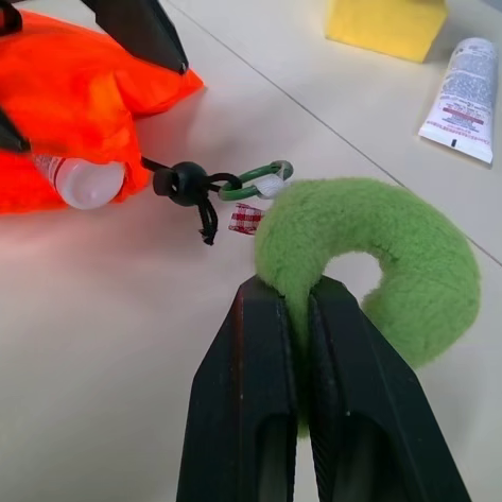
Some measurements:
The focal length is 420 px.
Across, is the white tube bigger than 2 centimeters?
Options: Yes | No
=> Yes
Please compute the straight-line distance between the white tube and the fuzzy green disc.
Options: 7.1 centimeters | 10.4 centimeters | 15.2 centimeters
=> 15.2 centimeters
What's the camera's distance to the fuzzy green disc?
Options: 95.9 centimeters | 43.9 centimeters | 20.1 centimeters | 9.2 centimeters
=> 9.2 centimeters
